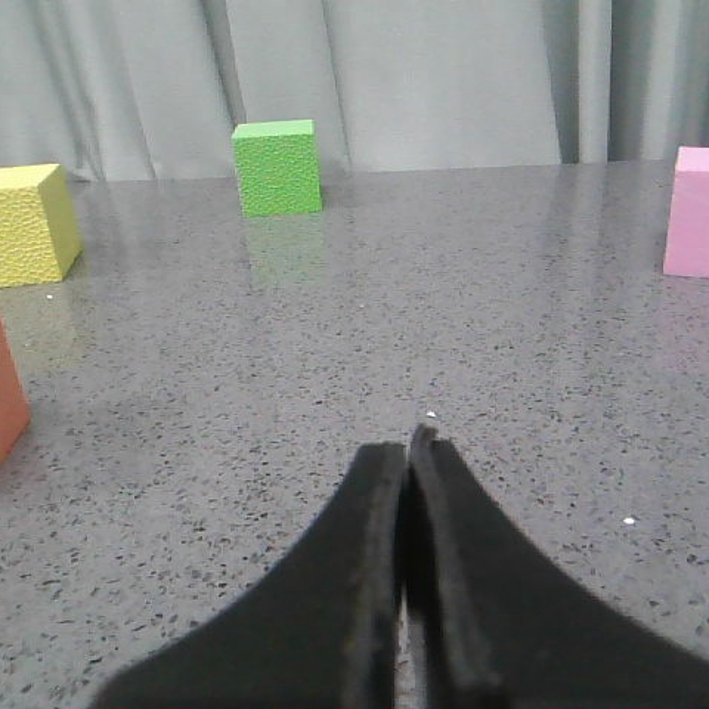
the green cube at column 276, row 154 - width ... 2.4 inches
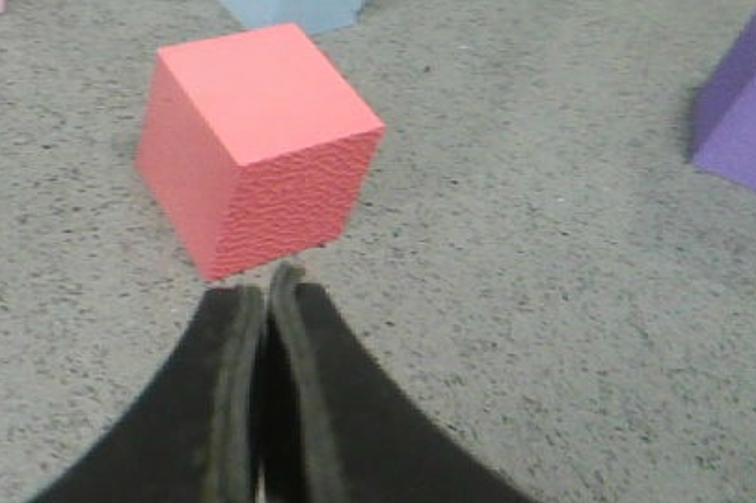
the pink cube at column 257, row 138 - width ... 3.5 inches
